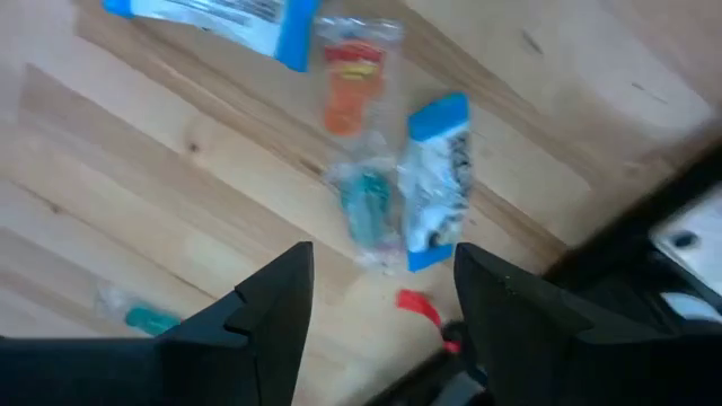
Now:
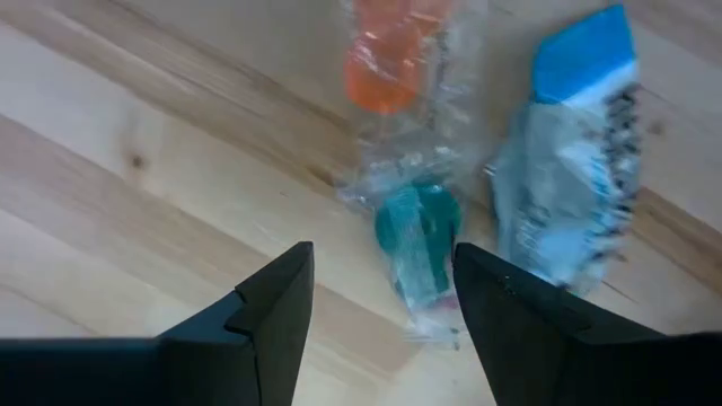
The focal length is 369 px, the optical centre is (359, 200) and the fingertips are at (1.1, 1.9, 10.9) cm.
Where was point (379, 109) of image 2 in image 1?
[343, 135]
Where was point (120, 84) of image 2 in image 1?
[190, 102]
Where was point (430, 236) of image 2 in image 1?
[372, 205]
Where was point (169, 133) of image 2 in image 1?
[217, 133]
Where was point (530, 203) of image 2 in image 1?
[420, 189]
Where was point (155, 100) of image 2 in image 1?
[210, 114]
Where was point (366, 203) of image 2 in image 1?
[335, 184]
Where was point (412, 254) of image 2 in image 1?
[361, 215]
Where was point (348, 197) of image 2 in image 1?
[326, 181]
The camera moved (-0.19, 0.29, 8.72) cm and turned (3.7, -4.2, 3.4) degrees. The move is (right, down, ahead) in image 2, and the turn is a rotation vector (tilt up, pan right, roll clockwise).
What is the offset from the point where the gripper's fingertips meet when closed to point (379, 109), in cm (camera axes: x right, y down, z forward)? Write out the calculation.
Match in image 1: (343, 135)
Lens distortion: small
Without the rotation = (343, 135) rotated by (-3.7, 4.2, -3.4) degrees = (367, 160)
Shift in y = 160 - 109 = 51 px
Pixels from centre = 160 - 200 = -40 px
Depth = (focal length · move down - pixels from centre · move ahead) / shift = (369 · 0.29 - (-40) · 8.72) / 51 = (107.01 - (-348.8)) / 51 = 455.81 / 51 = 8.9 cm
Right of the camera = (x - centre x) · depth / focal length = (379 - 359) · 8.9 / 369 = 0.5 cm
Down from the camera = (y - centre y) · depth / focal length = (109 - 200) · 8.9 / 369 = -2.2 cm
From the fingertips = (right, down, depth) - fingertips = (0.5, -2.2, 8.9) - (1.1, 1.9, 10.9) = (-0.6, -4.1, -2.0) cm
Between the fingers? no
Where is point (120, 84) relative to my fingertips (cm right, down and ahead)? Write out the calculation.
Match in image 1: (190, 102)
Lens distortion: small
Without the rotation = (190, 102) rotated by (-3.7, 4.2, -3.4) degrees = (219, 139)
Shift in x = 219 - 120 = 99 px
Pixels from centre = 219 - 359 = -140 px
Depth = (focal length · move right - pixels from centre · move ahead) / shift = (369 · (-0.19) - (-140) · 8.72) / 99 = (-70.11 - (-1220.8)) / 99 = 1150.69 / 99 = 11.6 cm
Right of the camera = (x - centre x) · depth / focal length = (120 - 359) · 11.6 / 369 = -7.5 cm
Down from the camera = (y - centre y) · depth / focal length = (84 - 200) · 11.6 / 369 = -3.6 cm
From the fingertips = (right, down, depth) - fingertips = (-7.5, -3.6, 11.6) - (1.1, 1.9, 10.9) = (-8.6, -5.5, 0.7) cm
Between the fingers? no
